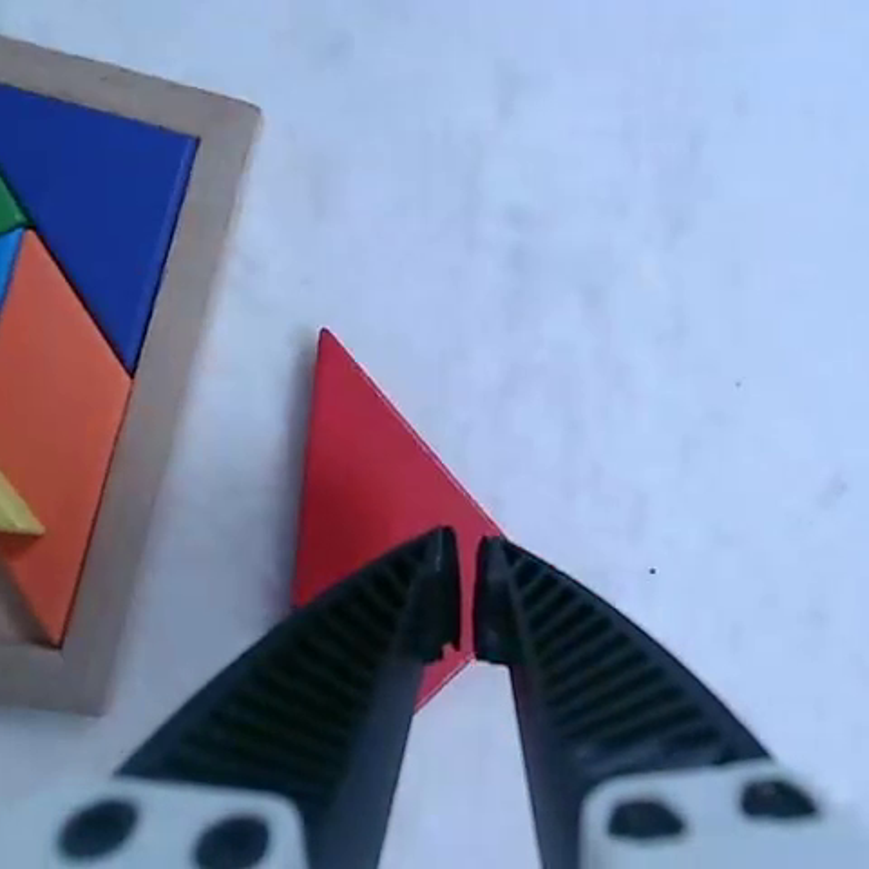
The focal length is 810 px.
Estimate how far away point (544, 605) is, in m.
0.111
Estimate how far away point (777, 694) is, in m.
0.173
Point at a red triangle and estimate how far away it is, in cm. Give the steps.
Position in the image: (377, 487)
Opposite edges: (296, 582), (439, 460)
Apparent size = sqrt((439 - 296)^2 + (582 - 460)^2) = 188 px
True size: about 3.6 cm
Depth = focal length * true size / apparent size = 810 * 3.6 / 188 = 15.5 cm
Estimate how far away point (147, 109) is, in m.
0.160
